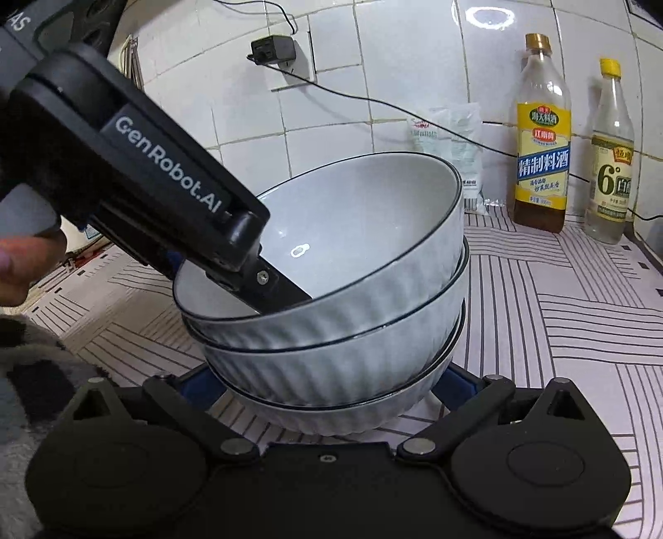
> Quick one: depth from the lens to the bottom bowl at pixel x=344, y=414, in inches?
3.4
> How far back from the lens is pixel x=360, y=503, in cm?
4.3
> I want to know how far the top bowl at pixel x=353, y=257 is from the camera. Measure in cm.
15.4
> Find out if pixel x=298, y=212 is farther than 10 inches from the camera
no
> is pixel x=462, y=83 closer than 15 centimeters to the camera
no
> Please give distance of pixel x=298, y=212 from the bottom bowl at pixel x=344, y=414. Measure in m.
0.111
